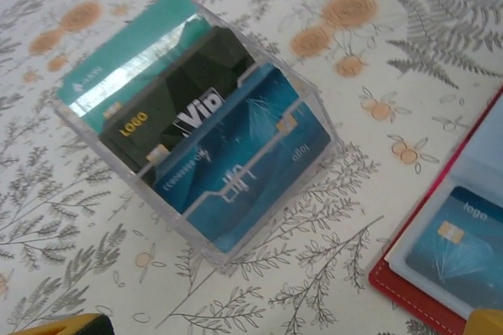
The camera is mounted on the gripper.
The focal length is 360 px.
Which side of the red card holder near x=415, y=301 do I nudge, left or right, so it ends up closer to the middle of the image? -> right
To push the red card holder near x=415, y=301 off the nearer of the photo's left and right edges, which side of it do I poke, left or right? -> left
